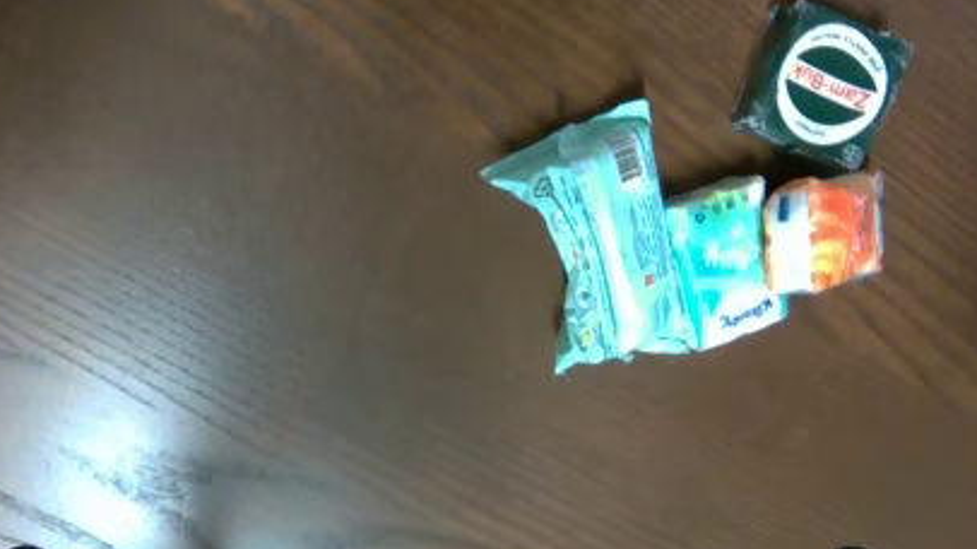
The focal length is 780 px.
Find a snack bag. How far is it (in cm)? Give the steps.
Pixel: (821, 210)
Opposite edges: (824, 181), (824, 290)
Apparent size = 290 - 181 = 109 px
Actual size ~ 5.1 cm
Distance = focal length * actual size / apparent size = 780 * 5.1 / 109 = 36.5 cm
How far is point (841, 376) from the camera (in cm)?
43.2
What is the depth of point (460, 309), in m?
0.383
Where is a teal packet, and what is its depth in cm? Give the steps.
Pixel: (581, 174)
Opposite edges: (561, 130), (645, 350)
Apparent size = sqrt((645 - 561)**2 + (350 - 130)**2) = 235 px
Actual size ~ 10.9 cm
Distance = focal length * actual size / apparent size = 780 * 10.9 / 235 = 36.2 cm
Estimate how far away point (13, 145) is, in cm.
33.3
